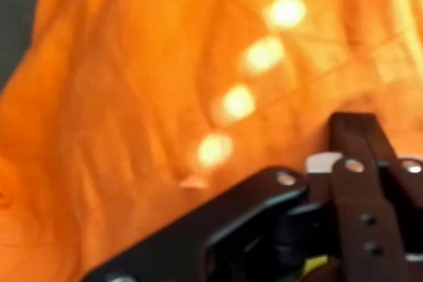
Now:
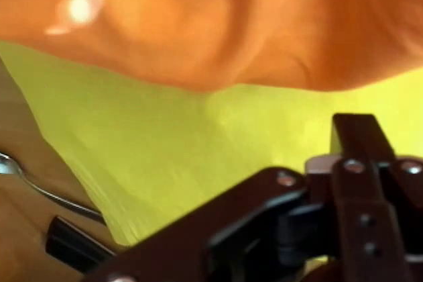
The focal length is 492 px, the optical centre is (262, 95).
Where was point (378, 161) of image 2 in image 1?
on the gripper
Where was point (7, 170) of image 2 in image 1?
out of view
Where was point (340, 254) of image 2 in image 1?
on the gripper
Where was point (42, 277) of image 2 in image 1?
out of view
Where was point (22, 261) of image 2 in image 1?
out of view
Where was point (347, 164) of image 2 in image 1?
on the gripper
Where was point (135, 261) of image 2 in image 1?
on the gripper
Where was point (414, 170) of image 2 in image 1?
on the gripper
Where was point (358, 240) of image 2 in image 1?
on the gripper
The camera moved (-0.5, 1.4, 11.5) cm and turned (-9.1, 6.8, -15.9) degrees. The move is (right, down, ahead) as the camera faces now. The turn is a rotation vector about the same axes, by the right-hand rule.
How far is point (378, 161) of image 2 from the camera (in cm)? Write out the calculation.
Same point in image 1: it moves with the camera, so can't triangulate
Depth by eye ~ 13.5 cm
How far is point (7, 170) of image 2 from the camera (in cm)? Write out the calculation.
Same point in image 1: out of view, so can't triangulate
Depth by eye ~ 62.5 cm
